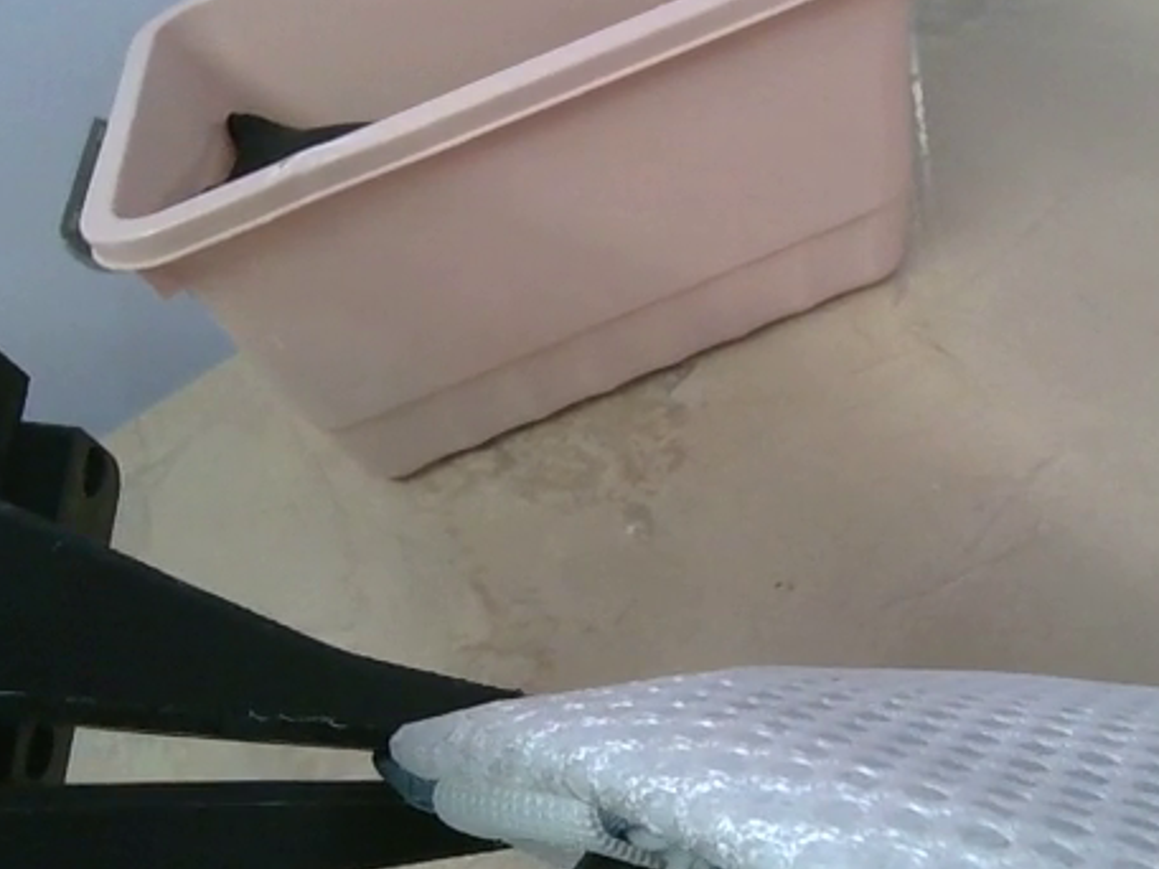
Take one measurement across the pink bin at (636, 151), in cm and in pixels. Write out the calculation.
Real span ~ 28.6 cm
Edge pixels: (87, 199), (908, 199)
Span in pixels = 908 - 87 = 821 px
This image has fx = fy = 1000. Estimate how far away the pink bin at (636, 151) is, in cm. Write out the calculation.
Distance = focal length * real span / span in pixels = 1000 * 28.6 / 821 = 34.8 cm
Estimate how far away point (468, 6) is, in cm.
45.5
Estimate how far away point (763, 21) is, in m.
0.302
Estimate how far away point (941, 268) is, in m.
0.416
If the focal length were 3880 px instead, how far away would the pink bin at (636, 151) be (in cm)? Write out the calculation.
Distance = focal length * real span / span in pixels = 3880 * 28.6 / 821 = 135.2 cm
